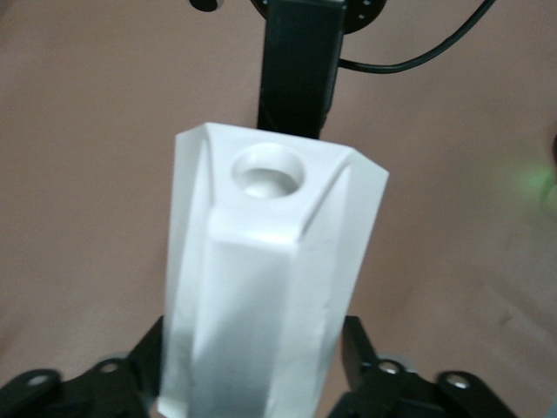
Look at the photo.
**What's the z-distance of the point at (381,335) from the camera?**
The distance between the camera and the point at (381,335) comes out to 59.2 cm.

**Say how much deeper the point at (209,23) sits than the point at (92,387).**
Depth-wise, the point at (209,23) exceeds the point at (92,387) by 47.5 cm.

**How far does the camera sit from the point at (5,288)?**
From the viewpoint of this photo, the point at (5,288) is 51.6 cm away.

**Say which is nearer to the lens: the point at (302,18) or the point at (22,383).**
Between the point at (302,18) and the point at (22,383), the one that comes first in depth is the point at (22,383).

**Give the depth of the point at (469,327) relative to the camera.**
From the lens, the point at (469,327) is about 61.3 cm away.

